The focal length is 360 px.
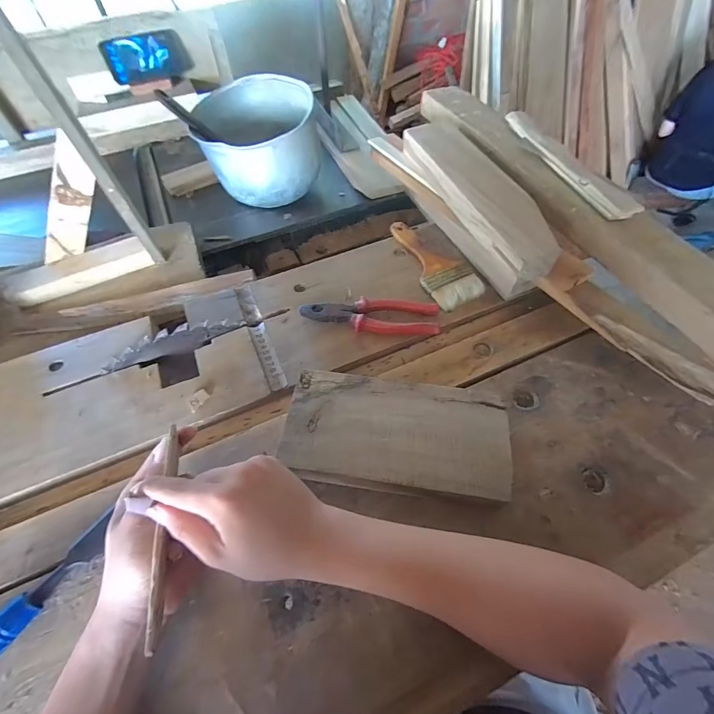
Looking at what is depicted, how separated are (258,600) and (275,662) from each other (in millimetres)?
46

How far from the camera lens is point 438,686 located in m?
0.28

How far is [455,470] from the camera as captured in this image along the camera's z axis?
33.0 centimetres

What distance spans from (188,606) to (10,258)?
2.385 ft

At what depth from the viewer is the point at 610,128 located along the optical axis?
208.7 cm

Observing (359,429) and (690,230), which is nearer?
(359,429)

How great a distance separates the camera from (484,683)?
0.28 meters

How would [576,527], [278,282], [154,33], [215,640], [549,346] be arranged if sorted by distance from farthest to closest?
1. [154,33]
2. [278,282]
3. [549,346]
4. [576,527]
5. [215,640]

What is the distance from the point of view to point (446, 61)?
219.2cm

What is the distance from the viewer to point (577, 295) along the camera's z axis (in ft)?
1.38

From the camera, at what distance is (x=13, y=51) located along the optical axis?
35.7 centimetres

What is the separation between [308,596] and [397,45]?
9.400 feet

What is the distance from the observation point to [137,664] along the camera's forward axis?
0.26 metres

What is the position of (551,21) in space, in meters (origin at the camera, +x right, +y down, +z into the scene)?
(0.967, -1.670, 1.799)

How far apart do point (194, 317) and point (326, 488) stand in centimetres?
28.5

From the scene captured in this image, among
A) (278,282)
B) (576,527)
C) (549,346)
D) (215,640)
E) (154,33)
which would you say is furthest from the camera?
(154,33)

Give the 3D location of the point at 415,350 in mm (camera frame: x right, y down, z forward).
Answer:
(76, -9, 474)

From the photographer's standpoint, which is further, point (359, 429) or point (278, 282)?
point (278, 282)

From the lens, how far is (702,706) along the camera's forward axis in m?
0.18

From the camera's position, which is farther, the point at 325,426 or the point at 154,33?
the point at 154,33

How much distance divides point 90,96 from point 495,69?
1852 millimetres

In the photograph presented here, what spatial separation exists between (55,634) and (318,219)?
0.70 metres

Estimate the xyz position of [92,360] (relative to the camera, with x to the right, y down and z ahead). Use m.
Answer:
(-0.340, 0.004, 0.464)
